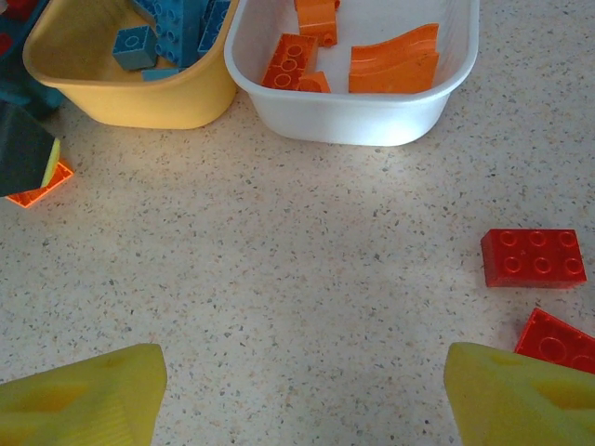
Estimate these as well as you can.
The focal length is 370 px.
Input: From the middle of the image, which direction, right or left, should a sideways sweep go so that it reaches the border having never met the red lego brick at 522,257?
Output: left
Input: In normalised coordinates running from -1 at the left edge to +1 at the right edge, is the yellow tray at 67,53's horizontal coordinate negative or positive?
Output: negative
